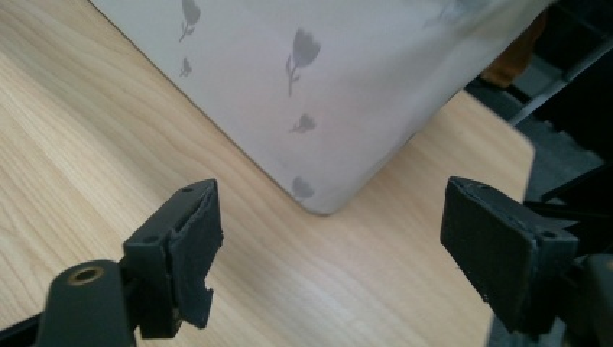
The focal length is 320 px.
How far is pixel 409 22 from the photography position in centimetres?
13.0

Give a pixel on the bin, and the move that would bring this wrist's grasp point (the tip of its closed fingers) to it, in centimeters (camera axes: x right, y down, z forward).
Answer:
[326,87], offset (0.2, -5.4, 6.0)

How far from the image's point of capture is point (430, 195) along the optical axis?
305 millimetres

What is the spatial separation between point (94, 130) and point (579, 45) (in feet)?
5.799

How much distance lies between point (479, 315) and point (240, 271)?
0.636ft

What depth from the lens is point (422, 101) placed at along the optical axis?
0.506 feet

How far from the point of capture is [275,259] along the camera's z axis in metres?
0.222

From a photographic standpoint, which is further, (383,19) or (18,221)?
(18,221)

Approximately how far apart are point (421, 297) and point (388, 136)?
143 millimetres

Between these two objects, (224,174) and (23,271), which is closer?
(23,271)

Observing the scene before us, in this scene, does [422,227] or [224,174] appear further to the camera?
[422,227]

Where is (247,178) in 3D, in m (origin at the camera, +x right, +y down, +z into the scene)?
(-0.046, 0.004, 0.249)

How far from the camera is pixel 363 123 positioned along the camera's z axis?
174mm

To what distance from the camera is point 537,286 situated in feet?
0.207

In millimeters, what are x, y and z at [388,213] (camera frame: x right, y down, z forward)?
(72, 35, 277)

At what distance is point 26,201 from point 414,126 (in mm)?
232

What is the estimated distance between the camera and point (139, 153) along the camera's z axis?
9.05 inches

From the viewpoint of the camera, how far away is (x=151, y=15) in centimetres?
23.9
